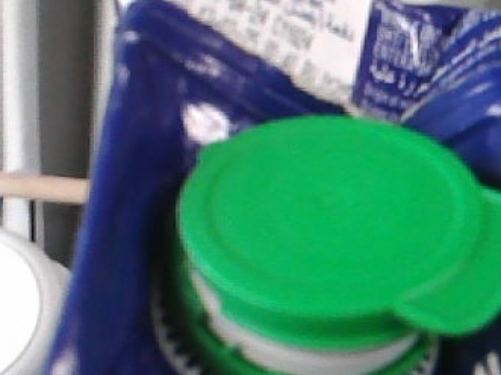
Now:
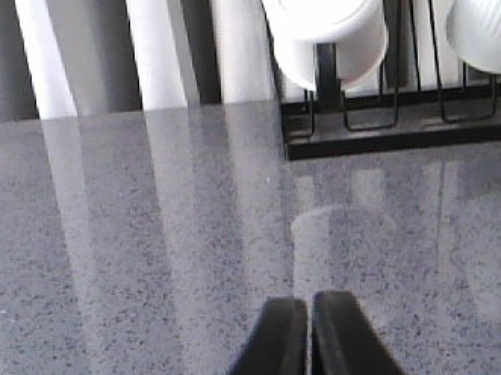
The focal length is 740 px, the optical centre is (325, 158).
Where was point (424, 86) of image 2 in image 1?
hidden
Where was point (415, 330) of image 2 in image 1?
out of view
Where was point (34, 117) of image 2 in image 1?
out of view
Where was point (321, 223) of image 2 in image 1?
out of view
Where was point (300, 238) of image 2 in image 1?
out of view
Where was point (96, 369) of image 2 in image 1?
out of view
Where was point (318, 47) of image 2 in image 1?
out of view
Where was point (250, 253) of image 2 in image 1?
out of view
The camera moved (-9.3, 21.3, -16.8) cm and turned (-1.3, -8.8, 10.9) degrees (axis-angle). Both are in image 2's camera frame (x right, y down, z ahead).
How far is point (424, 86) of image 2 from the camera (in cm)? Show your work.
Same point in image 1: hidden, so can't triangulate
Estimated depth ~ 75.4 cm
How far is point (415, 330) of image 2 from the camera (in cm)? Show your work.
Same point in image 1: out of view, so can't triangulate
Estimated depth ~ 35.2 cm
